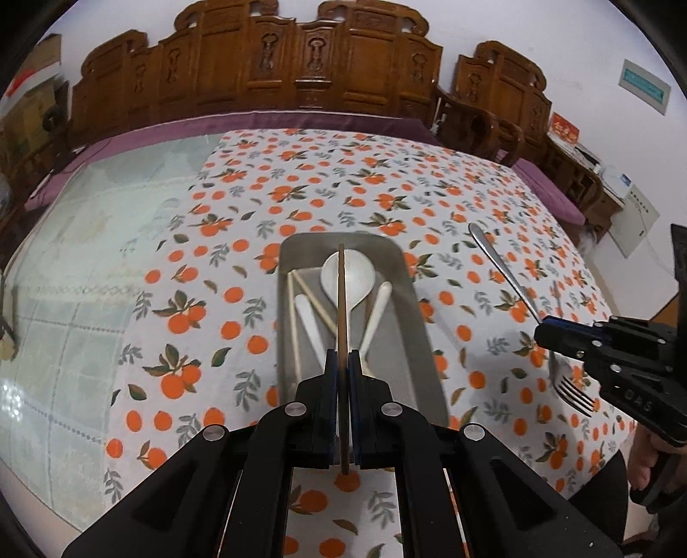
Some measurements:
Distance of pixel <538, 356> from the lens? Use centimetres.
26.9 cm.
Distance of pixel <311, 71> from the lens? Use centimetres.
87.6 cm.
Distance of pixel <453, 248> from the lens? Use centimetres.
35.9 cm.
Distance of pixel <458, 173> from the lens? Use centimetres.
52.9 cm.
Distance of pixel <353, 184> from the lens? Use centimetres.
41.9 cm.
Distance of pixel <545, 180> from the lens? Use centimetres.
98.2 cm.
